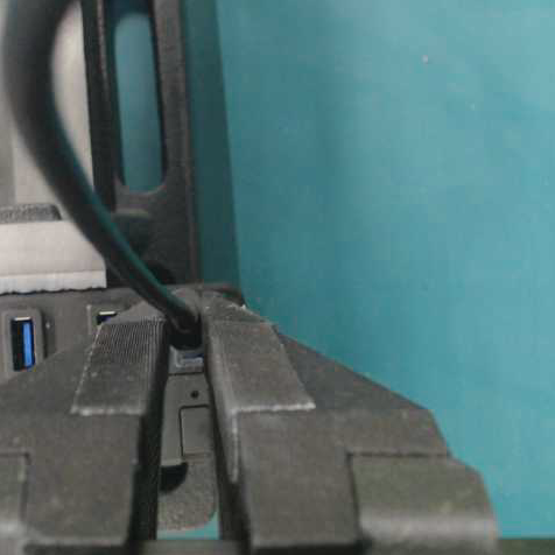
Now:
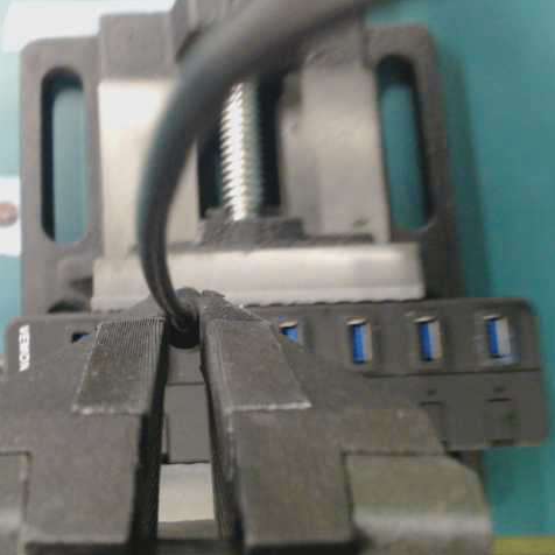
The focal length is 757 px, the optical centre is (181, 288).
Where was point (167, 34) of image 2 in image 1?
out of view
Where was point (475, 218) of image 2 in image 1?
[220, 177]
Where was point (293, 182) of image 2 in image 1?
out of view
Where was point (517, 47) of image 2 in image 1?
out of view
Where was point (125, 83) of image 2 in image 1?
out of view
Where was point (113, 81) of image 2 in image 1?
out of view
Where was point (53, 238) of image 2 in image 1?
out of view
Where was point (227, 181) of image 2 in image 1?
out of view
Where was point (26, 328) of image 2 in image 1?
out of view
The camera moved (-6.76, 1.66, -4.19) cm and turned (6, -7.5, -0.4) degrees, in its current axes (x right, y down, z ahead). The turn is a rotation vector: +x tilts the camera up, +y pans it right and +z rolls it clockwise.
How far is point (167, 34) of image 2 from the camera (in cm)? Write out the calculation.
Same point in image 1: out of view, so can't triangulate
Depth by eye ≈ 27.5 cm
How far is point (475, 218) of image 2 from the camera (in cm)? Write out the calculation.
Same point in image 1: (220, 177)
Lens distortion: small
With the camera's turn undone = (220, 177) rotated by (-6, 7.5, 0.4) degrees = (320, 257)
Parallax in x = 320 - 475 = -155 px
Pixels from centre = 320 - 181 = 139 px
Depth = (focal length · move right - pixels from centre · move ahead) / parallax = (757 · (-6.76) - 139 · (-4.19)) / (-155) = (-5117.32 - (-582.41)) / (-155) = -4534.91 / (-155) = 29.3 cm
